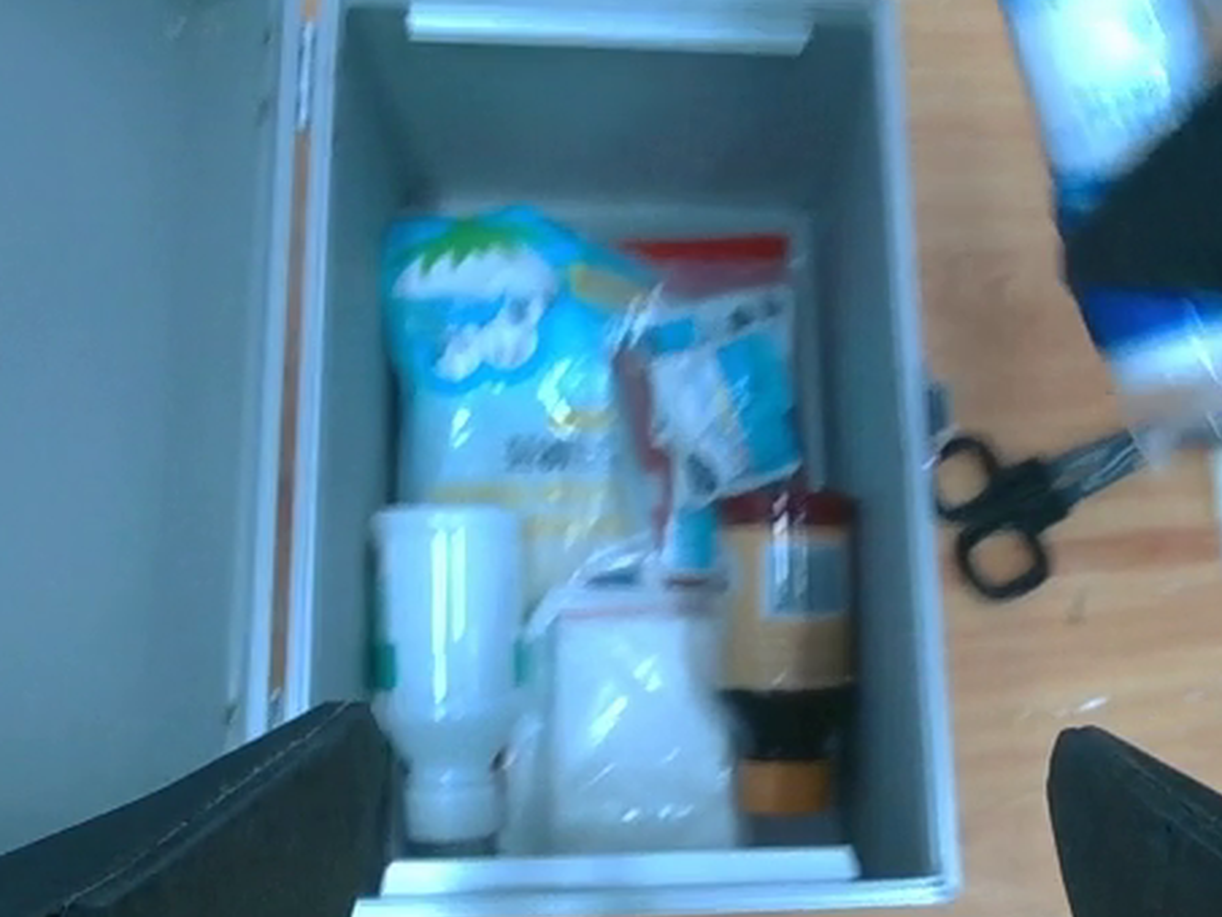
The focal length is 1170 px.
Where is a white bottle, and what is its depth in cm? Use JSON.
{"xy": [444, 642], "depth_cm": 34.2}
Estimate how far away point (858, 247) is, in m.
0.351
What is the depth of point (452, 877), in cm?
27.6
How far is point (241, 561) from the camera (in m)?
0.280
